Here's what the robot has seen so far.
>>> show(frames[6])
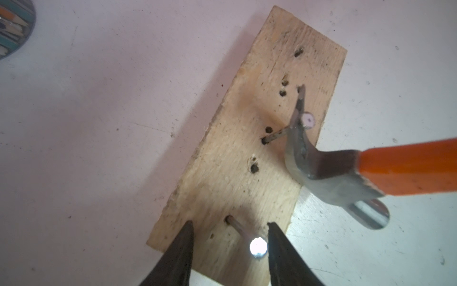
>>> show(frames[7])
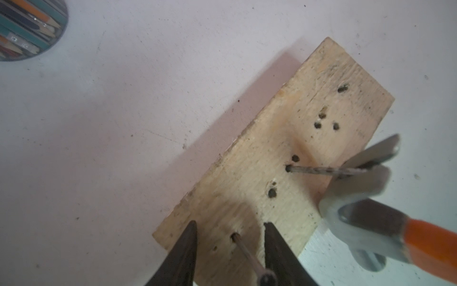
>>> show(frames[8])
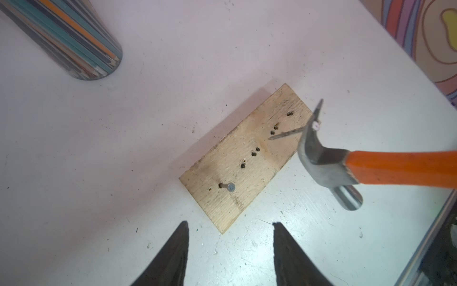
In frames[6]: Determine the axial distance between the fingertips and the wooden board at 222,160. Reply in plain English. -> 3.0 cm ahead.
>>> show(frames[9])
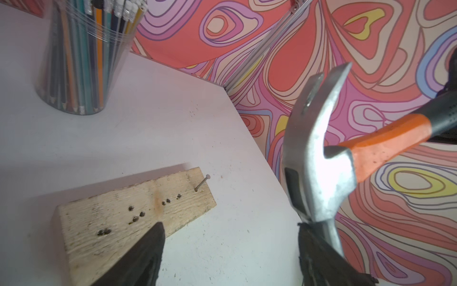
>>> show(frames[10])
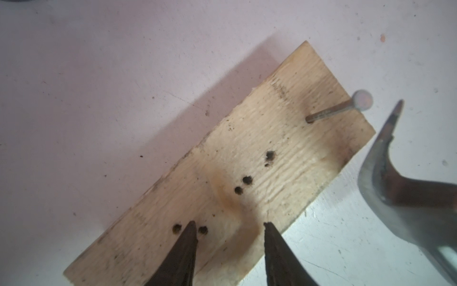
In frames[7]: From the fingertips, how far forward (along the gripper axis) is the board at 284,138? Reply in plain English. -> 3.7 cm.
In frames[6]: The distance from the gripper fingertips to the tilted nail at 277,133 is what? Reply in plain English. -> Estimated at 6.7 cm.
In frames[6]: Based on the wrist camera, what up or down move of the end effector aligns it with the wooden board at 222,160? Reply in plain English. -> Roughly 2.7 cm up.
